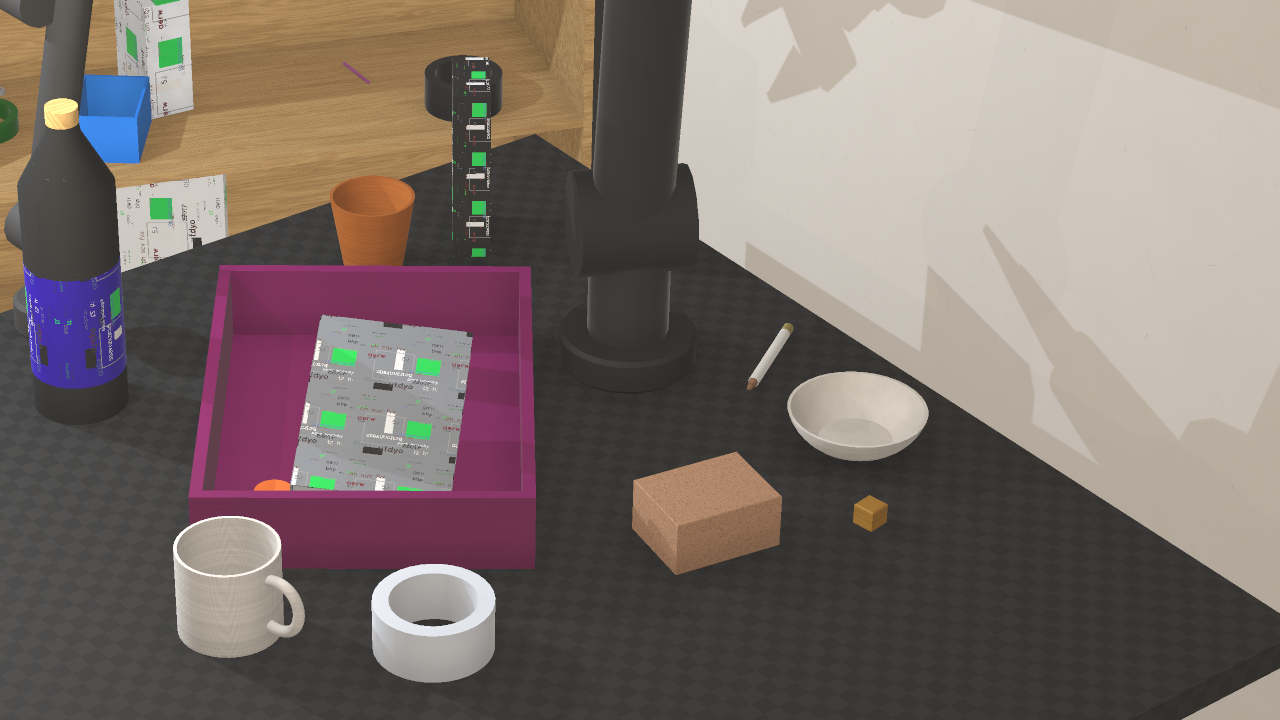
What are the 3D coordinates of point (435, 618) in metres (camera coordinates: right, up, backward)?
(-0.176, -0.222, -2.858)

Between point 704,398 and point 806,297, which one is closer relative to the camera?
point 704,398

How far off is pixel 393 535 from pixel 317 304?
15.65 inches

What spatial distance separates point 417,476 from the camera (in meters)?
2.95

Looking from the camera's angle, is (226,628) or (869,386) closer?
(226,628)

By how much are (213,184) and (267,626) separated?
1689 mm

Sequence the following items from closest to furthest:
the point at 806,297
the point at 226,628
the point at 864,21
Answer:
the point at 226,628 → the point at 864,21 → the point at 806,297

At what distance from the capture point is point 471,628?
2768 millimetres

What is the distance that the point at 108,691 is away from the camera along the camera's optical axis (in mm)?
2759

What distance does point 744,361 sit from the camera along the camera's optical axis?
3.23 metres

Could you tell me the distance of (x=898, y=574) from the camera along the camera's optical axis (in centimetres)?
293.4

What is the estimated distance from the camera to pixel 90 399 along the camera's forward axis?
3.09 metres

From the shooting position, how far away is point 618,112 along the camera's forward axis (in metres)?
3.02

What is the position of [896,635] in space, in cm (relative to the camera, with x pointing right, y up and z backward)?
(22.0, -23.7, -285.7)

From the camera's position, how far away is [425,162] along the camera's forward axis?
15.577ft

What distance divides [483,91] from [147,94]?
1148 millimetres

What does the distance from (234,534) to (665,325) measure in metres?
0.54

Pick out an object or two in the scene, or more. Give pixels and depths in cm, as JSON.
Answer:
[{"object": "book", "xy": [382, 407], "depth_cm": 300.2}, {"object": "box", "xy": [706, 513], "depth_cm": 291.3}]
